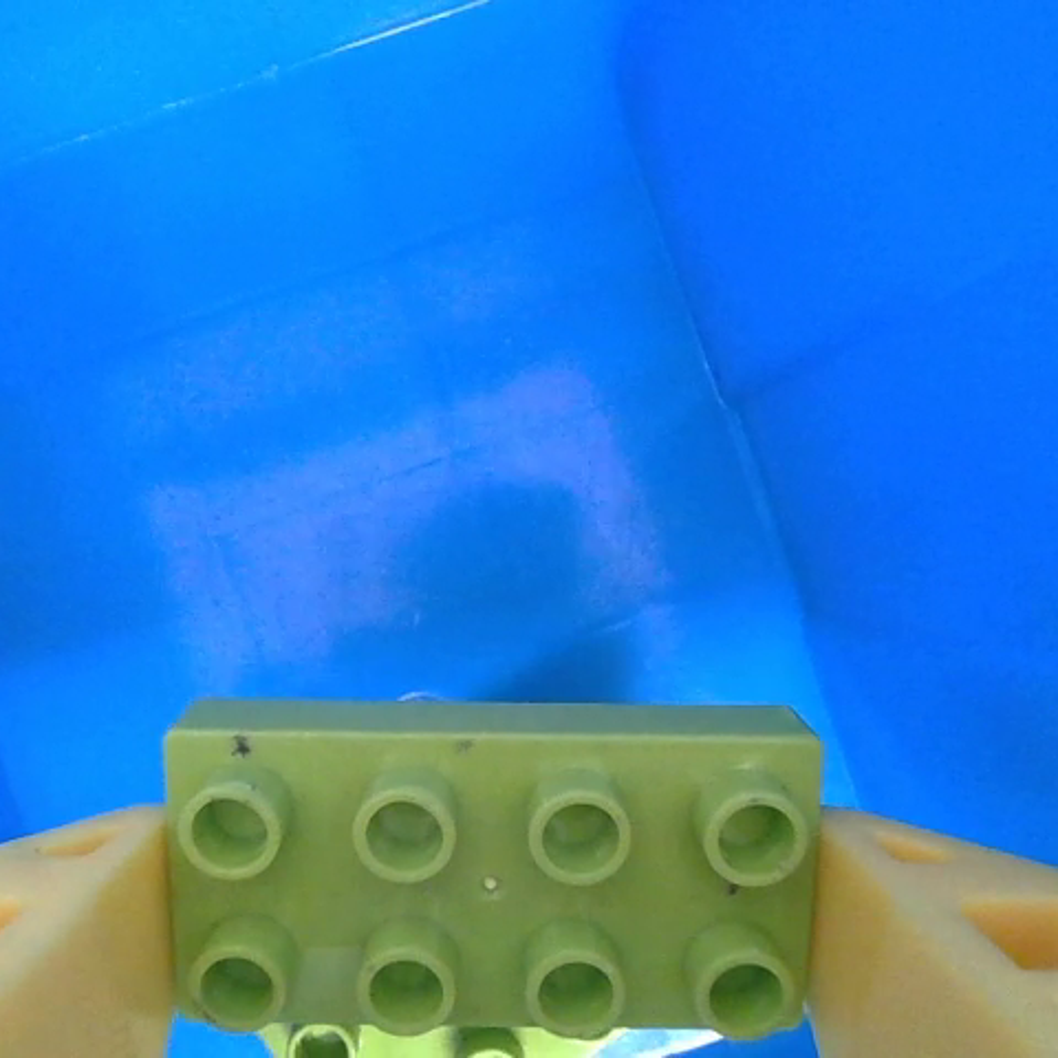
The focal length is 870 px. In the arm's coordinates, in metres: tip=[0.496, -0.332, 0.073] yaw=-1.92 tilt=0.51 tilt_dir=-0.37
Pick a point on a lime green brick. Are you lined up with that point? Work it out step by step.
Lime green brick: at (406, 869)
Spot straight below the gripper: (490, 855)
Offset right in the image ≈ -0.009 m
Offset up in the image ≈ 0.003 m
Image right, in the arm's axes = (cos(yaw), sin(yaw)) = (cos(-1.92), sin(-1.92)) = (-0.342, -0.940)
Image up, in the arm's axes = (-sin(yaw), cos(yaw)) = (0.940, -0.342)
Move = offset right × image right + offset up × image up = -0.009 × (-0.342, -0.940) + 0.003 × (0.940, -0.342) = (0.006, 0.007) m
Target = tip + move = (0.496, -0.332) + (0.006, 0.007) = (0.502, -0.325) m
Distance to move = √(0.006² + 0.007²) = 0.009 m
Lined up (within 0.02 m)? 0.009 < 0.02, so yes
